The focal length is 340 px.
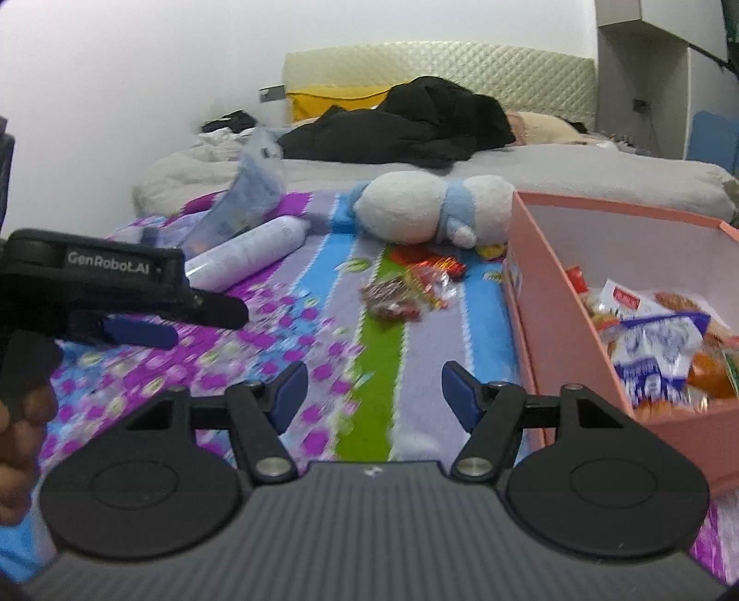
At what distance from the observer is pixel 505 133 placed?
0.81 meters

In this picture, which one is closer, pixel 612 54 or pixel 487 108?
pixel 487 108

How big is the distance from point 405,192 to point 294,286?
0.604ft

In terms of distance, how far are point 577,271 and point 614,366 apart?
171mm

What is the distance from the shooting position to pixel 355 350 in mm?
318

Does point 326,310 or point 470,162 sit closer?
point 326,310

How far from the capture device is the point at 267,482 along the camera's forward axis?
0.05 meters

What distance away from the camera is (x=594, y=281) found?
367 mm

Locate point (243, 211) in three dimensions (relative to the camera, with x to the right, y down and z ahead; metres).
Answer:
(-0.183, -0.103, 0.443)

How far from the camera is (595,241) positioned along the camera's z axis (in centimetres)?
34.3

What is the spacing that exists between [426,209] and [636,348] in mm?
299

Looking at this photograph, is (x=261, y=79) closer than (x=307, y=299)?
No

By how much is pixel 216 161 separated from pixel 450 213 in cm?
71.2

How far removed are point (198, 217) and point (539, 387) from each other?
1.786 ft

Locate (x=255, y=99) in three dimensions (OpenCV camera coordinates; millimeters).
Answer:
(-740, -1154, 1808)

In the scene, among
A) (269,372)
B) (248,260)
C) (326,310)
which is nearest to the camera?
(269,372)

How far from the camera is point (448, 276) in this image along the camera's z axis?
1.332 feet

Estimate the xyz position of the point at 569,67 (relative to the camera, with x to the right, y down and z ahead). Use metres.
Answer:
(1.095, -1.232, 1.418)

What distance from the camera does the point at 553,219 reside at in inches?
13.62

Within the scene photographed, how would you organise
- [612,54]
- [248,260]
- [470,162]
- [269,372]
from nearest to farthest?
[269,372]
[248,260]
[470,162]
[612,54]

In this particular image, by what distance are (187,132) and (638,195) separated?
1931 mm

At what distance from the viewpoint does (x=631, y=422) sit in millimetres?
59

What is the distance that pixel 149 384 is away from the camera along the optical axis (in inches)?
10.40
